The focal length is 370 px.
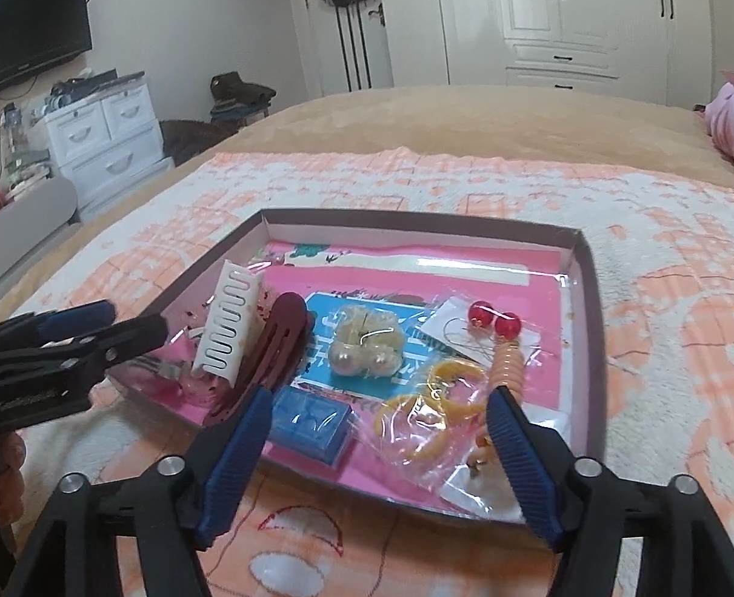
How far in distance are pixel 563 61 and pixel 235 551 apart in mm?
2721

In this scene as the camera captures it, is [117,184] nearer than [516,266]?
No

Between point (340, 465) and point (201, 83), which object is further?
point (201, 83)

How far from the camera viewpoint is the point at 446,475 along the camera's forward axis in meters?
0.156

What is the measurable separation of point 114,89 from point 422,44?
193.9 centimetres

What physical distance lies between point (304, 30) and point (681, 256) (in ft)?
11.495

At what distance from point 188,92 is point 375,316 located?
2378mm

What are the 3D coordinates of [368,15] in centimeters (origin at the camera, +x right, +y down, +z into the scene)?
(-1.1, -233.0, 242.3)

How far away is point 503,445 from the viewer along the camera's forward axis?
0.093 metres

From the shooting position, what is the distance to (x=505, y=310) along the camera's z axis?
0.813 feet

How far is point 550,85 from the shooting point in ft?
6.421

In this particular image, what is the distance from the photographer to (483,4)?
177.2 cm

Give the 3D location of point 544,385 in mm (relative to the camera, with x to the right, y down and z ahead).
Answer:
(102, 51, 194)

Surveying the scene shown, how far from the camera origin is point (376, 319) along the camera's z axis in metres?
0.218

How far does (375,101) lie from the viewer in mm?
1138

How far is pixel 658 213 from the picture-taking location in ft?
1.064

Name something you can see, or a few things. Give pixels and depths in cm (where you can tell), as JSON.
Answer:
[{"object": "wall television", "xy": [16, 39]}, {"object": "small blue box", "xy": [313, 424], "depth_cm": 17.2}]
